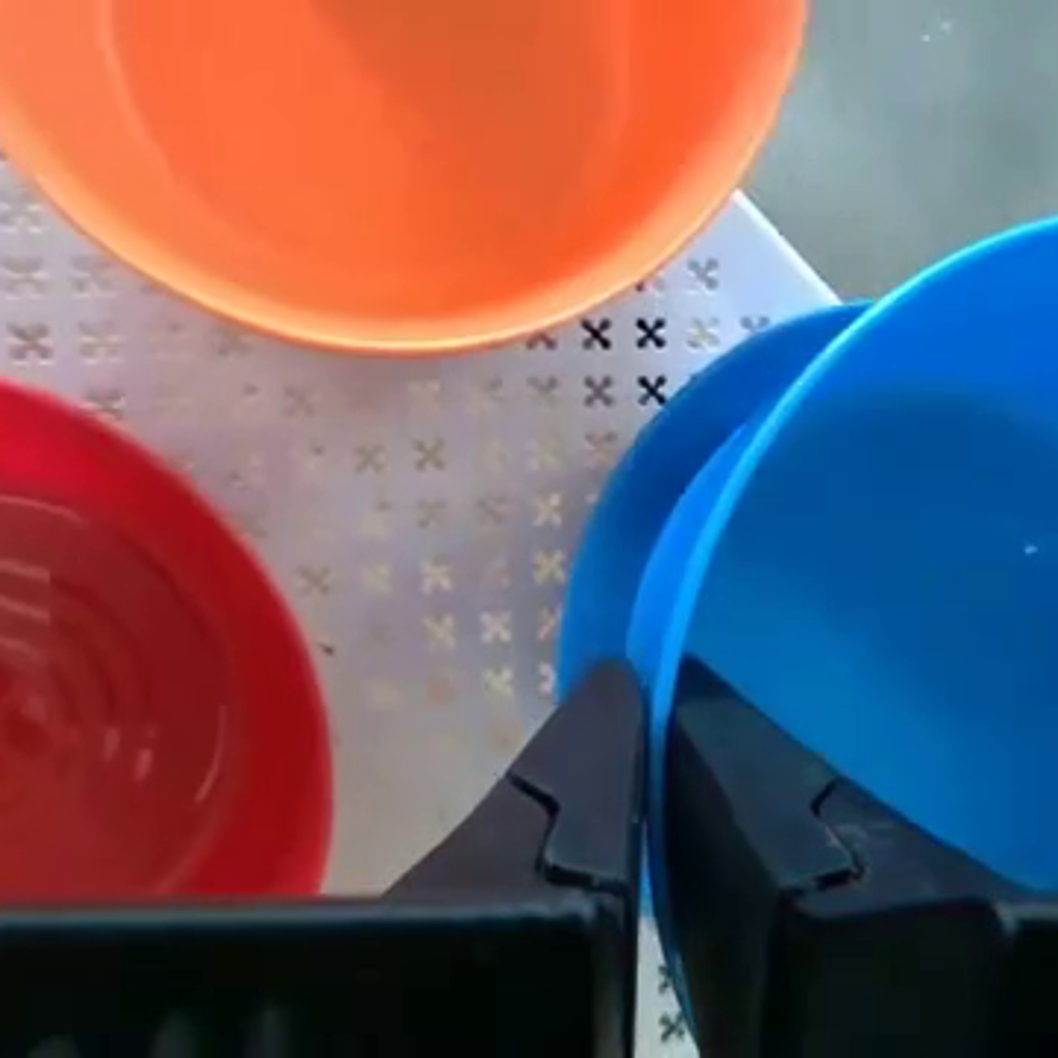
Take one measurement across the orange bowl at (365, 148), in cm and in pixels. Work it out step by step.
Actual span ≈ 9.4 cm
Opposite edges: (27, 177), (742, 177)
Span in the image = 742 - 27 = 715 px
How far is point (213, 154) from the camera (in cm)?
16.0
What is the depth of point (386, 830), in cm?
18.7
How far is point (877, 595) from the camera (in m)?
0.146
